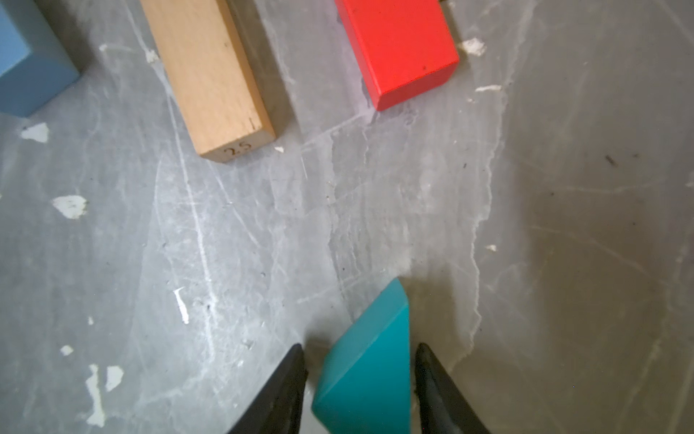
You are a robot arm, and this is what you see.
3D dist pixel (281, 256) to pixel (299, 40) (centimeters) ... 8.2
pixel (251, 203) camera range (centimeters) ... 9.9
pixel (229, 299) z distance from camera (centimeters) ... 9.9
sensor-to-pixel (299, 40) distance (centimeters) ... 9.9
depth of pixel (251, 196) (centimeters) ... 9.9
